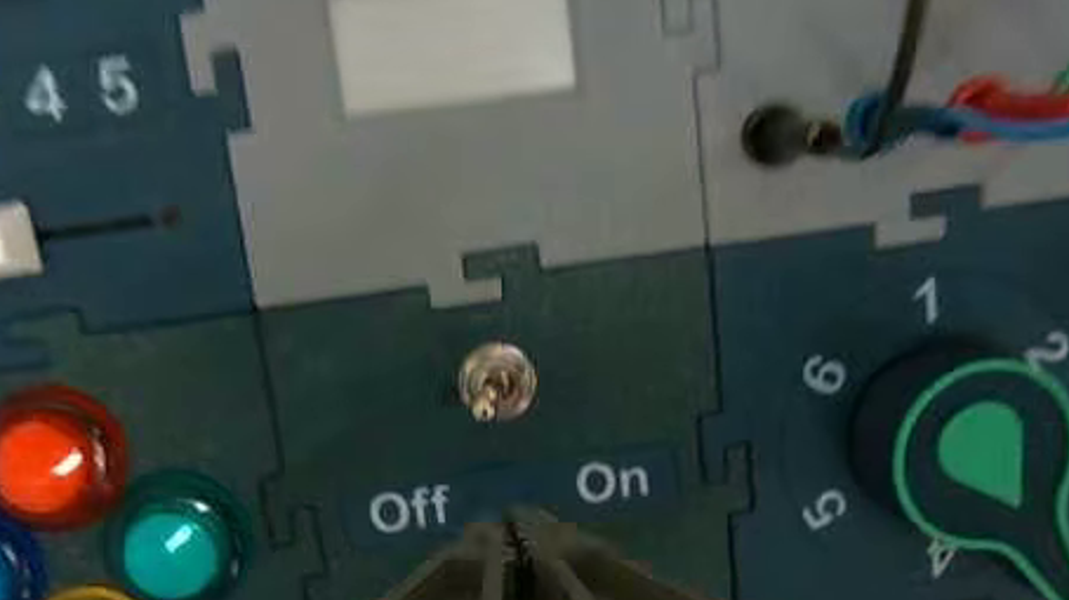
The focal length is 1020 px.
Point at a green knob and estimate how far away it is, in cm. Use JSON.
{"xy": [980, 455], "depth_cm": 21.8}
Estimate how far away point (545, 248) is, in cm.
22.4
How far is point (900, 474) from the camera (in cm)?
21.7
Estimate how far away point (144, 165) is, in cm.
21.5
